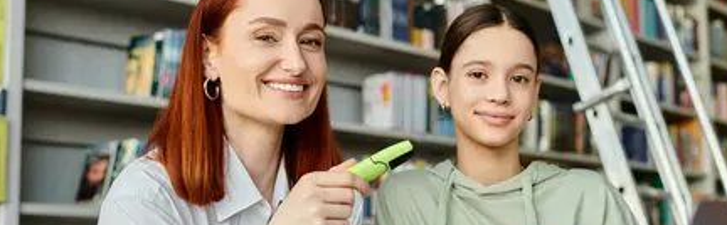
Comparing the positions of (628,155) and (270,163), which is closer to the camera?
(270,163)

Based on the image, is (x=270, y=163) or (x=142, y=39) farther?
(x=142, y=39)

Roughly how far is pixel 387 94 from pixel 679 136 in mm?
1840

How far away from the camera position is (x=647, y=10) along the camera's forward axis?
3997 millimetres

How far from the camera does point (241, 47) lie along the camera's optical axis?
1101 mm

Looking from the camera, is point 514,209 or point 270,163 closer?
point 270,163

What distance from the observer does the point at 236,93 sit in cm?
111

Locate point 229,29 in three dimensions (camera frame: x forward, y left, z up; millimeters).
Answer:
(1113, 166, 103)

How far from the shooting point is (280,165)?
1214 mm

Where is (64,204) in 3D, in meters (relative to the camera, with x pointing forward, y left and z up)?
(2.32, 0.77, -0.24)

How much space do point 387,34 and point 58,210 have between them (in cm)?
121

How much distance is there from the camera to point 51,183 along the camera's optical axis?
2473 millimetres

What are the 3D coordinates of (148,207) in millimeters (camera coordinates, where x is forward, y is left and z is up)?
(992, 237, -105)

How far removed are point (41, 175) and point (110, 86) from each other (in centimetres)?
31

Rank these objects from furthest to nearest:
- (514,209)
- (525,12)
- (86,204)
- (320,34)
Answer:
1. (525,12)
2. (86,204)
3. (514,209)
4. (320,34)

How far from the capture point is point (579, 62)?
2455mm

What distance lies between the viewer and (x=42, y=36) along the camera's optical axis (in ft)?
8.08

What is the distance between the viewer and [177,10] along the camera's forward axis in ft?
8.33

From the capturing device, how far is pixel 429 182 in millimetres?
1453

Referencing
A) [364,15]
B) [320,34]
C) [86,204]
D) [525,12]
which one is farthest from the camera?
[525,12]

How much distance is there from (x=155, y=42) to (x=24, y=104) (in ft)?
1.25

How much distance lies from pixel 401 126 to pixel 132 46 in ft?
2.86

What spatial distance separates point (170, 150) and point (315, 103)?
0.62 feet
